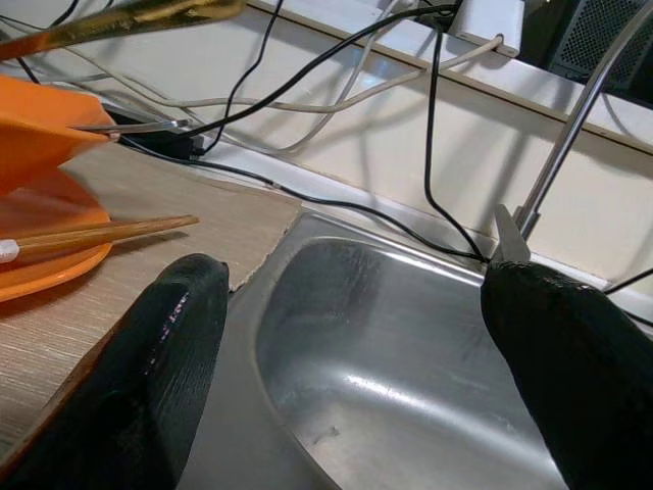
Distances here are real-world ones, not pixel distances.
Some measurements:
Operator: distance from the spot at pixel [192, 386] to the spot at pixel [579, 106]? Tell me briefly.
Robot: Roughly 485 mm.
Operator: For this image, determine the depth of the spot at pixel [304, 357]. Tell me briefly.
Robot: Its depth is about 447 mm.
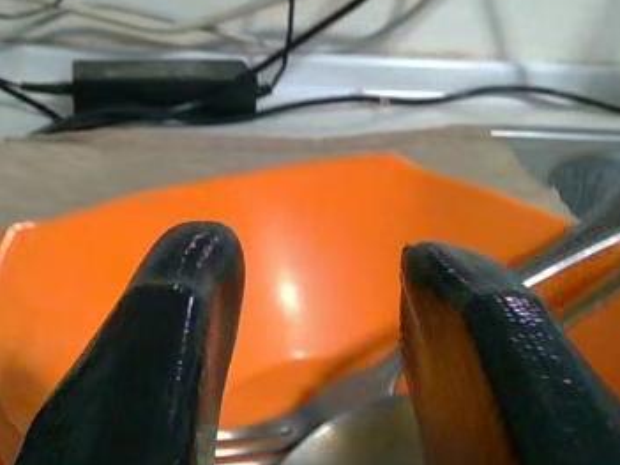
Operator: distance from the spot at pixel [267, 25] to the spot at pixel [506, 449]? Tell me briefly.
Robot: Roughly 500 mm.
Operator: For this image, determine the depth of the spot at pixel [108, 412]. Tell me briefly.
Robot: Its depth is about 62 mm.
